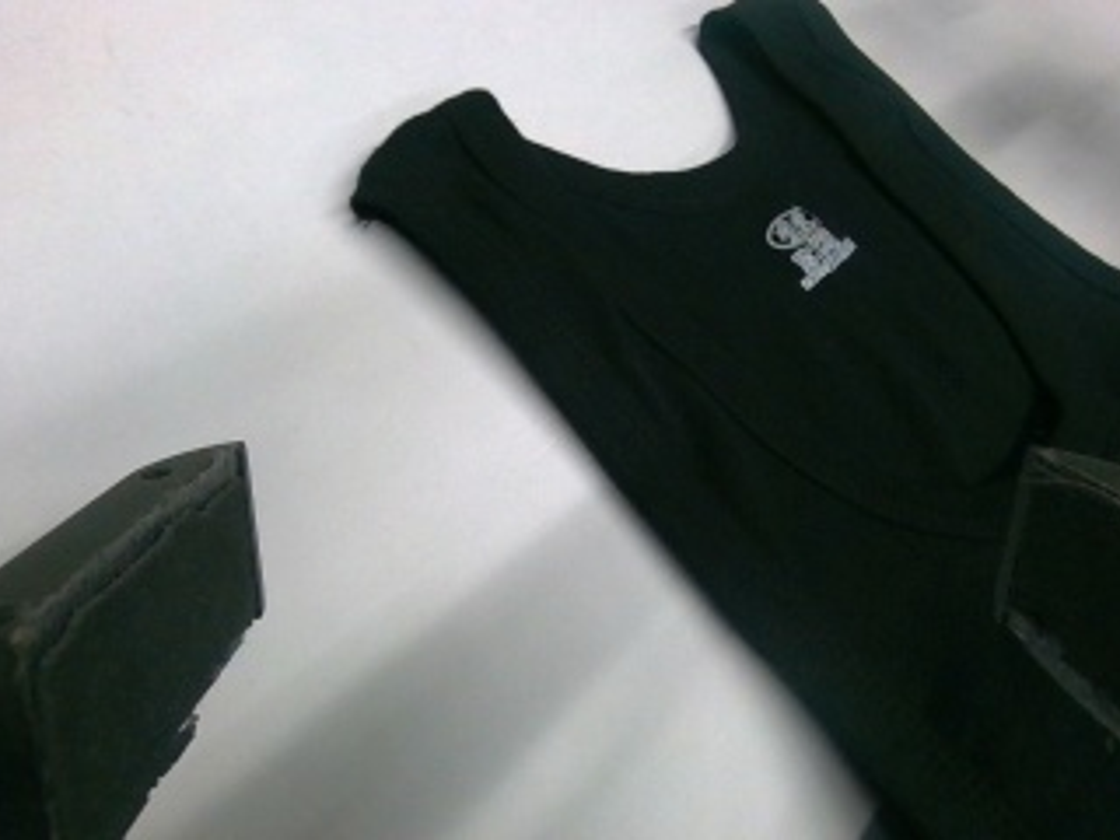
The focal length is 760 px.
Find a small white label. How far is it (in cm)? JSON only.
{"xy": [810, 250], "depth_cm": 22.4}
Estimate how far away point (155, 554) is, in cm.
7.0
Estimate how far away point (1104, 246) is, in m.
0.29
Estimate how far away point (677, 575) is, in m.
0.16
